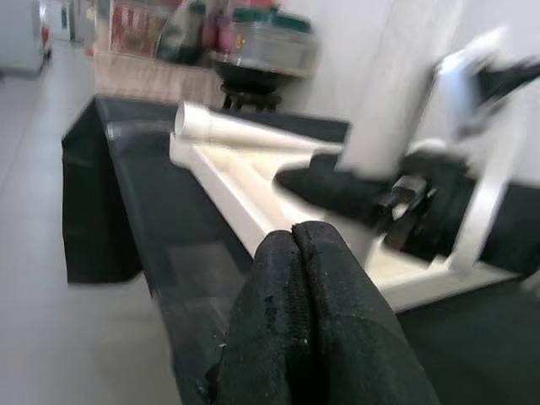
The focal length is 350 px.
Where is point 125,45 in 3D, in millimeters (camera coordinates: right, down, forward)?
(-554, -583, 1264)

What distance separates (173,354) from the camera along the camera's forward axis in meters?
0.224

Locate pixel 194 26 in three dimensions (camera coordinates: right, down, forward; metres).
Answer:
(-0.311, -0.685, 1.330)

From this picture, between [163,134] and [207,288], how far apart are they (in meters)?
0.344

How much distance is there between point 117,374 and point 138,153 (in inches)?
25.65

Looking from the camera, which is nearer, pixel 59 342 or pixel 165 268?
pixel 165 268

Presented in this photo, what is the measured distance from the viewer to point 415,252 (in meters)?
0.185

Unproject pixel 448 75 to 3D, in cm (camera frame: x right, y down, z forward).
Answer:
(9.3, -6.7, 18.0)

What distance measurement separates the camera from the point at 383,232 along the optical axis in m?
0.191

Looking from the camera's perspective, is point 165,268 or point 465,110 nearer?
point 465,110

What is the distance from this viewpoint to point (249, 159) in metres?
0.454

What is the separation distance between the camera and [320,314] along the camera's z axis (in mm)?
63

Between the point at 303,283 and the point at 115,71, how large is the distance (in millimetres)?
1457

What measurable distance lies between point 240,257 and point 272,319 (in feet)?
0.870

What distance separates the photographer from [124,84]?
133.3cm

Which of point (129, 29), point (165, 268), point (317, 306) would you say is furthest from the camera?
point (129, 29)

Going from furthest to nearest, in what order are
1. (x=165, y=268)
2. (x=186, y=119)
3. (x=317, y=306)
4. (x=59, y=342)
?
(x=59, y=342), (x=186, y=119), (x=165, y=268), (x=317, y=306)

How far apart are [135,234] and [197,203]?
0.081m

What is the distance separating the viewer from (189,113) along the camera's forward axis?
1.514ft

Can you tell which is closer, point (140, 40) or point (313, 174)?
point (313, 174)

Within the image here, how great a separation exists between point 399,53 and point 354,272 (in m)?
0.158

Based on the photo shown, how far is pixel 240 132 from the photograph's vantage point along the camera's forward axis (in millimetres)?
484

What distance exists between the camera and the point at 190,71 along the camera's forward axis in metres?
1.410
